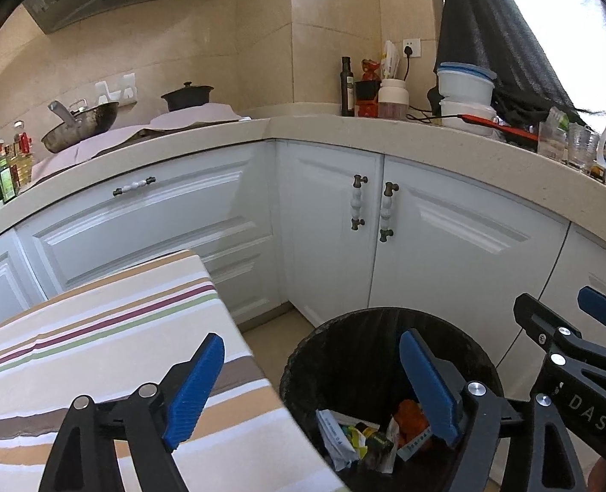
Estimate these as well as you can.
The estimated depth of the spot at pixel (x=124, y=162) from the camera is 50.7 cm.
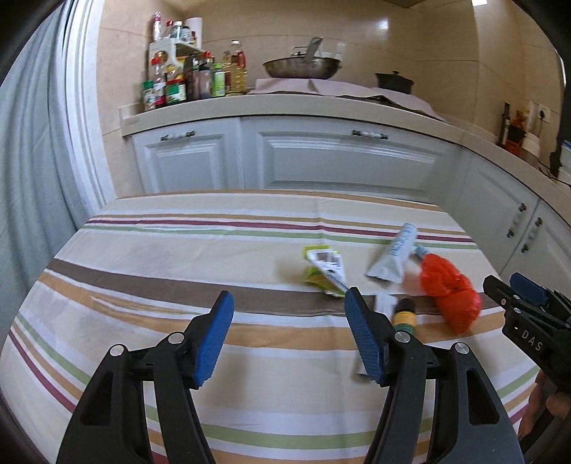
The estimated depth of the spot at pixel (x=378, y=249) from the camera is 27.5 cm.
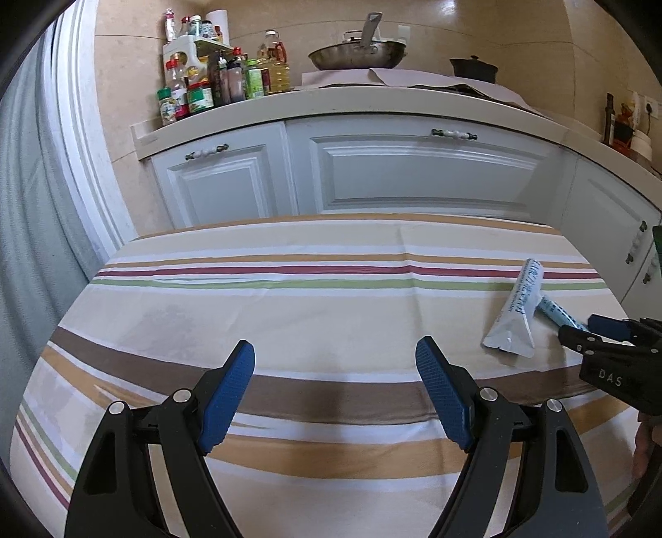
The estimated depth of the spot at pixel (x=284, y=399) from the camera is 14.8 cm.
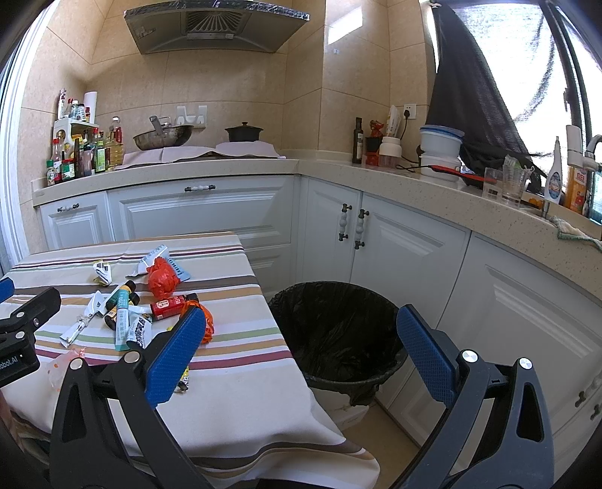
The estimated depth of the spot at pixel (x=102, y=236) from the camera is 66.8 cm.
